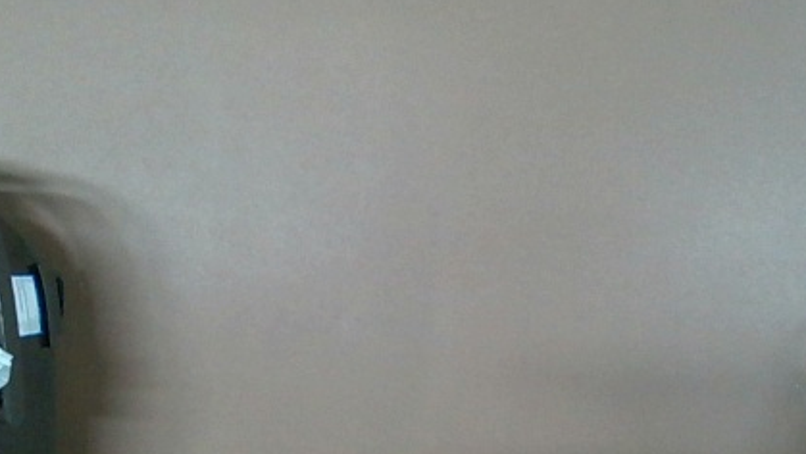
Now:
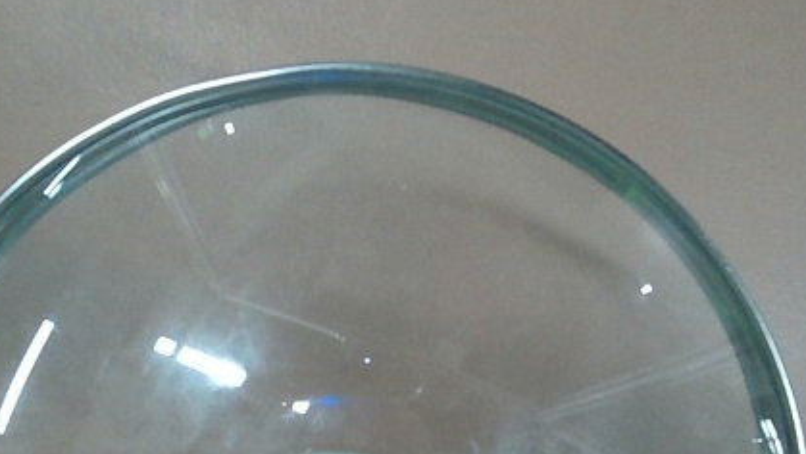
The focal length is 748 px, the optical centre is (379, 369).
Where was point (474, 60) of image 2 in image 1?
[410, 177]
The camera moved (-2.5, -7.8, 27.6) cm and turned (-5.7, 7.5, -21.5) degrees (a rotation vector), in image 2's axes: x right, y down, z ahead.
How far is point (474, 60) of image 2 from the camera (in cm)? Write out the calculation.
In image 1: (410, 177)
Lens distortion: small
Corrected for the turn = (410, 177) rotated by (5.7, -7.5, 21.5) degrees = (398, 105)
Disparity in x = 398 - 474 = -76 px
Pixels from centre = 398 - 379 = 19 px
Depth = (focal length · move right - pixels from centre · move ahead) / disparity = (748 · (-2.5) - 19 · 27.6) / (-76) = (-1870 - 524.4) / (-76) = -2394.4 / (-76) = 31.5 cm
